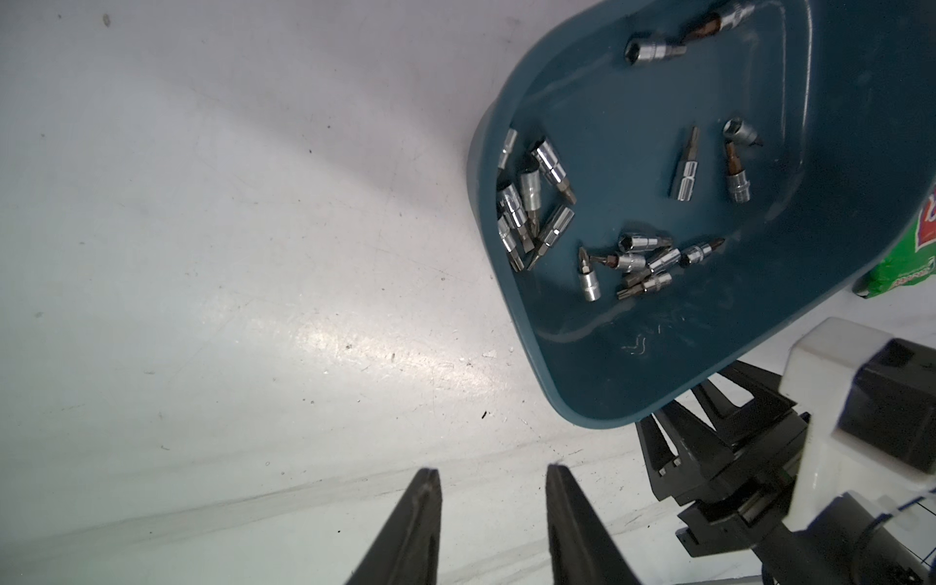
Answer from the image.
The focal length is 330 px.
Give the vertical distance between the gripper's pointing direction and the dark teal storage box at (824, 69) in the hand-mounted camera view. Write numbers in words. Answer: one hundred ten millimetres up
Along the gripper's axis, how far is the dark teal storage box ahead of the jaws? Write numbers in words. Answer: one hundred sixty-four millimetres
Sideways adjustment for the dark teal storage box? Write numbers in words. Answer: two hundred six millimetres to the right
